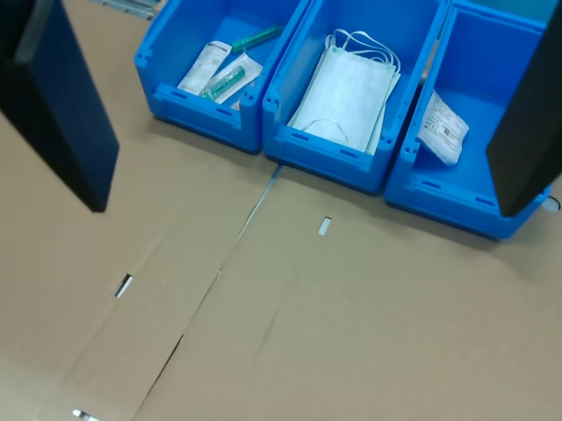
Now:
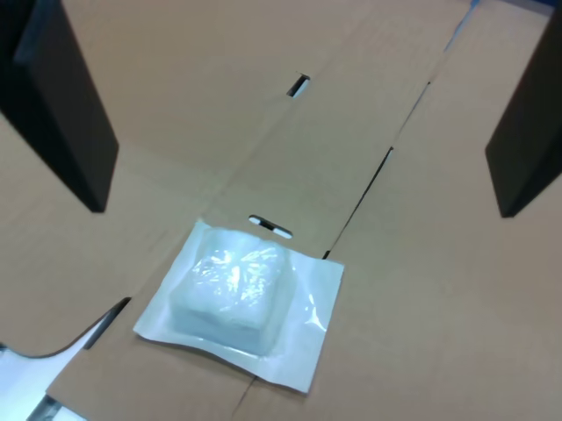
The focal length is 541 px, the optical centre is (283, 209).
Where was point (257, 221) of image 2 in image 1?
[78, 413]
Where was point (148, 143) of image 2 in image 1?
[6, 353]
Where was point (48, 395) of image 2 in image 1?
out of view
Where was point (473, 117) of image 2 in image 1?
[247, 299]
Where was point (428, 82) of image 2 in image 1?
[220, 270]
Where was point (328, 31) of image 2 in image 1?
[153, 227]
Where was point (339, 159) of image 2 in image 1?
[144, 350]
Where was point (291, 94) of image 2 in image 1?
[116, 293]
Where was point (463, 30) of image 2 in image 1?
[255, 215]
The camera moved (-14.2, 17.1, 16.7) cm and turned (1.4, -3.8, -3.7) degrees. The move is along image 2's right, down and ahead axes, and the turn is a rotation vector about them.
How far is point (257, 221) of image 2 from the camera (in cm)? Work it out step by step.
Same point in image 1: (78, 413)
Lens distortion: small
With the camera's turn undone = (78, 413) rotated by (-1.4, 3.8, 3.7) degrees = (104, 411)
Shift in y = 411 - 221 = 190 px
Pixels from centre = 411 - 209 = 202 px
Depth = (focal length * move down - pixels from centre * move ahead) / shift = (541 * 17.1 - 202 * 16.7) / 190 = (9251.1 - 3373.4) / 190 = 5877.7 / 190 = 30.9 cm
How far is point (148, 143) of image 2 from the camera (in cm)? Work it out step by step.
Same point in image 1: (6, 353)
Lens distortion: small
With the camera's turn undone = (6, 353) rotated by (-1.4, 3.8, 3.7) degrees = (39, 346)
Shift in y = 346 - 143 = 203 px
Pixels from centre = 346 - 209 = 137 px
Depth = (focal length * move down - pixels from centre * move ahead) / shift = (541 * 17.1 - 137 * 16.7) / 203 = (9251.1 - 2287.9) / 203 = 6963.2 / 203 = 34.3 cm
